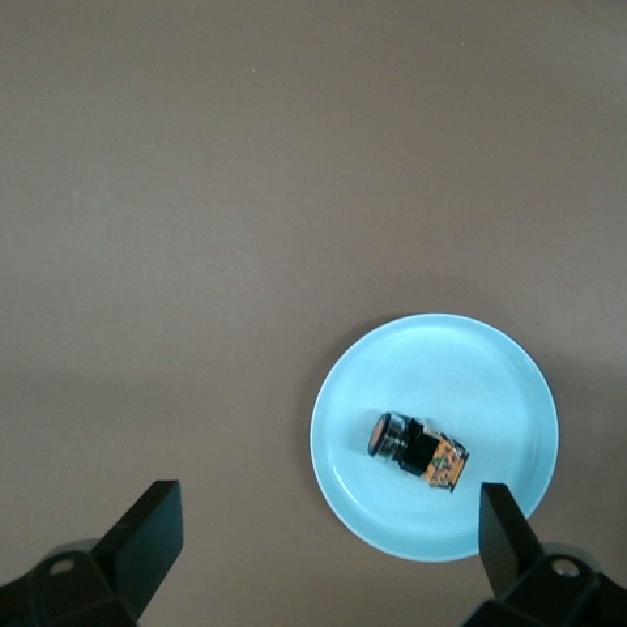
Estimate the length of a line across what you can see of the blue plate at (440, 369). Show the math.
True size ≈ 18.7 cm
Edges: (331, 508), (533, 362)
Size in pixels = √((533 − 331)² + (508 − 362)²) = 249 px
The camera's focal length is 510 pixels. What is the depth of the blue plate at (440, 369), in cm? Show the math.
Distance = focal length × true size / size in pixels = 510 × 18.7 / 249 = 38.3 cm
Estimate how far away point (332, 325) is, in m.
0.391
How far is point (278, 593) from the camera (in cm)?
39.3
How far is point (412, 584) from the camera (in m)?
0.397
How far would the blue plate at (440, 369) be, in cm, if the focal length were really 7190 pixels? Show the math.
Distance = focal length × true size / size in pixels = 7190 × 18.7 / 249 = 540.0 cm
